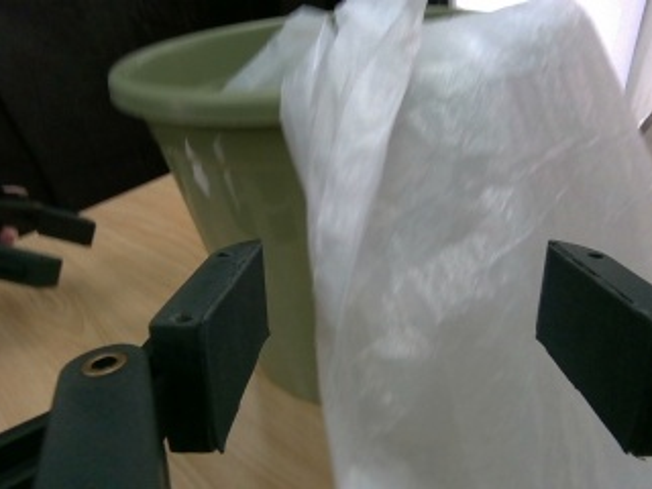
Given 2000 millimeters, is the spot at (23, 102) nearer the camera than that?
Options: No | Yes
Yes
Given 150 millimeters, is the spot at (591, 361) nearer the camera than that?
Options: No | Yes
Yes
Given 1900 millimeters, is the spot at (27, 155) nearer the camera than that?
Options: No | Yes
Yes
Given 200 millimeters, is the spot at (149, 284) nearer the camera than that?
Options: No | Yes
No
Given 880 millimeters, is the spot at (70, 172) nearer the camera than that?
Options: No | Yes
No
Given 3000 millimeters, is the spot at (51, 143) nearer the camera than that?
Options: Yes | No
Yes
